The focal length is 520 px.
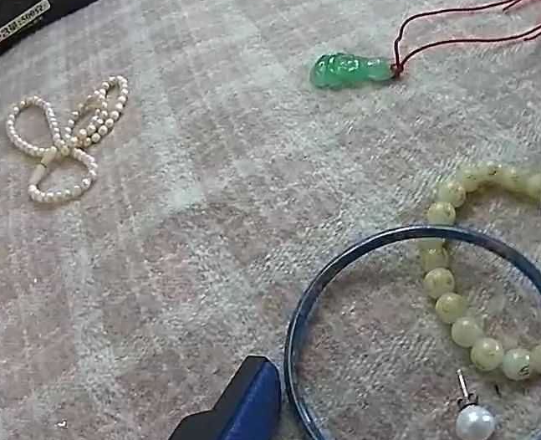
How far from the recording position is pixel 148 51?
0.23 meters

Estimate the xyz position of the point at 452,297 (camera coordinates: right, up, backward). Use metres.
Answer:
(0.044, -0.019, -0.119)

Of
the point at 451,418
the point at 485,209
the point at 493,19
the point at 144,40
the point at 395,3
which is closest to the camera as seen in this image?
the point at 451,418

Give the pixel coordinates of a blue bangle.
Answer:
(339,295)

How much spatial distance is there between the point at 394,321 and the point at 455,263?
2.4 cm

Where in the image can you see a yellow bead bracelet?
(490, 350)

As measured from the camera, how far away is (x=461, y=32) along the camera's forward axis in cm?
18.5

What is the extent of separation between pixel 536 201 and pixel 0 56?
31.6 cm

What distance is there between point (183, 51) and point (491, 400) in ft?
0.62

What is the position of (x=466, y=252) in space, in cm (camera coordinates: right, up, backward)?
(5.2, -0.9, -13.1)

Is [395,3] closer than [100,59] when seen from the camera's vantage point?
Yes

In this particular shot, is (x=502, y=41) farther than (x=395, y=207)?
Yes

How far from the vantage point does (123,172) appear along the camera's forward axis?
0.18m

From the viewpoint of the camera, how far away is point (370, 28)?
199mm

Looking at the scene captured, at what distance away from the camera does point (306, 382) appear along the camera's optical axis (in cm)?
12.3

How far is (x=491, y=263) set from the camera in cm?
12.7

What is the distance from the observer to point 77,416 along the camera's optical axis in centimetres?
13.5

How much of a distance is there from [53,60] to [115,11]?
0.04m

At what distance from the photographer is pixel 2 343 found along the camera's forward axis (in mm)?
157
